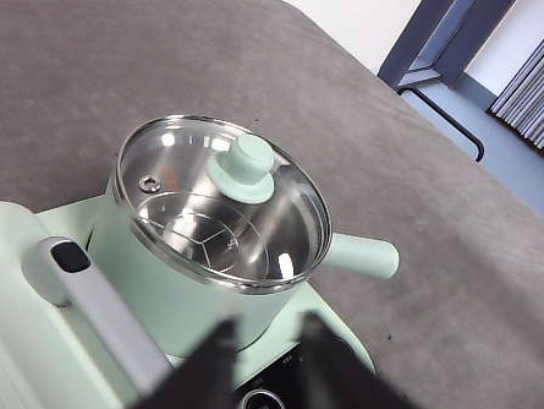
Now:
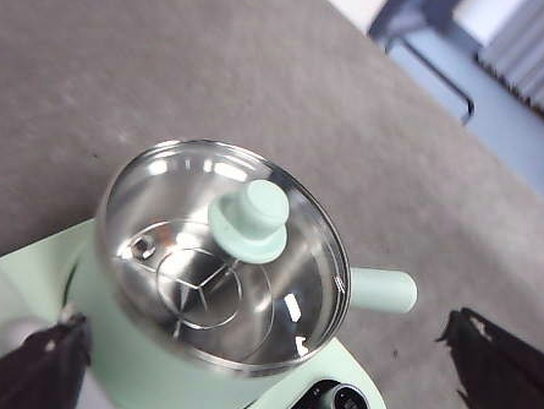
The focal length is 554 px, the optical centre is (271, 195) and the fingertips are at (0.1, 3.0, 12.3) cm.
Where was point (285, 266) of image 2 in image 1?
[275, 218]
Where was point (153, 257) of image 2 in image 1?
[163, 215]
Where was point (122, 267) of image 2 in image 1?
[134, 206]
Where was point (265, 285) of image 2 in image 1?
[257, 239]
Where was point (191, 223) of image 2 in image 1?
[194, 195]
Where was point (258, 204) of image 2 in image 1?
[246, 149]
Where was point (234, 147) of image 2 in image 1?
[230, 126]
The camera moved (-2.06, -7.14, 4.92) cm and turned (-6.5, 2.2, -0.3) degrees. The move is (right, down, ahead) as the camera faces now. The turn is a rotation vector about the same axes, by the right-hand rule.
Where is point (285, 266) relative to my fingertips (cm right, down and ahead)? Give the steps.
Match in image 1: (275, 218)
Lens distortion: small
Without the rotation = (275, 218) rotated by (6.5, -2.2, 0.3) degrees = (254, 155)
Parallax in y = 155 - 266 = -111 px
Pixels from centre = 155 - 195 = -40 px
Depth = (focal length · move down - pixels from centre · move ahead) / parallax = (554 · (-7.14) - (-40) · 4.92) / (-111) = (-3955.56 - (-196.8)) / (-111) = -3758.76 / (-111) = 33.9 cm
Right of the camera = (x - centre x) · depth / focal length = (285 - 271) · 33.9 / 554 = 0.9 cm
Down from the camera = (y - centre y) · depth / focal length = (266 - 195) · 33.9 / 554 = 4.3 cm
From the fingertips = (right, down, depth) - fingertips = (0.9, 4.3, 33.9) - (0.1, 3.0, 12.3) = (0.8, 1.3, 21.6) cm
Between the fingers? no
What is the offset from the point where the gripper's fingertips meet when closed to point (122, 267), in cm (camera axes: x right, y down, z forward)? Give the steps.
Match in image 1: (134, 206)
Lens distortion: small
Without the rotation = (134, 206) rotated by (6.5, -2.2, 0.3) degrees = (111, 142)
Parallax in y = 142 - 267 = -125 px
Pixels from centre = 142 - 195 = -53 px
Depth = (focal length · move down - pixels from centre · move ahead) / parallax = (554 · (-7.14) - (-53) · 4.92) / (-125) = (-3955.56 - (-260.76)) / (-125) = -3694.8 / (-125) = 29.6 cm
Right of the camera = (x - centre x) · depth / focal length = (122 - 271) · 29.6 / 554 = -8.0 cm
Down from the camera = (y - centre y) · depth / focal length = (267 - 195) · 29.6 / 554 = 3.8 cm
From the fingertips = (right, down, depth) - fingertips = (-8.0, 3.8, 29.6) - (0.1, 3.0, 12.3) = (-8.1, 0.8, 17.3) cm
Between the fingers? no
